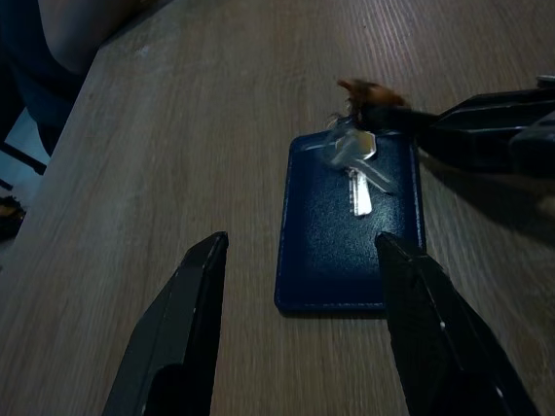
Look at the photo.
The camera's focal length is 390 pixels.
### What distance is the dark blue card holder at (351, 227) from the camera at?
It's roughly 19.9 cm from the lens.

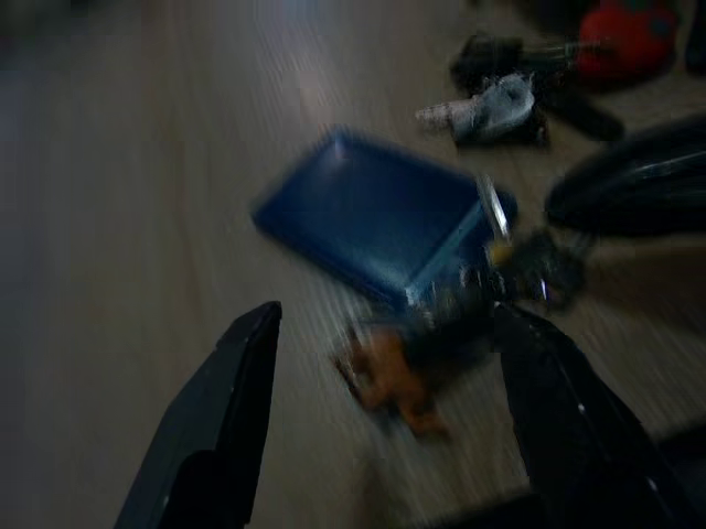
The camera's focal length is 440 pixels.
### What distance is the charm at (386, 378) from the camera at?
It's roughly 15.5 cm from the lens.

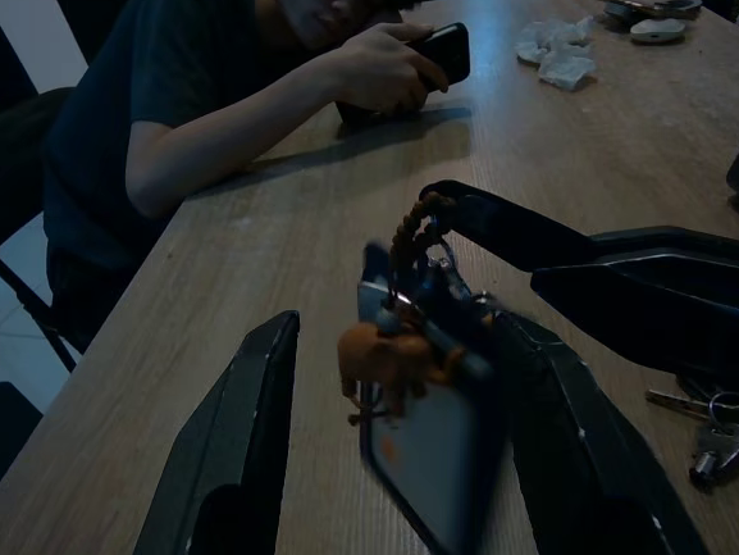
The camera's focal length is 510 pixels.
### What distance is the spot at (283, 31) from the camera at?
It's roughly 73.1 cm from the lens.

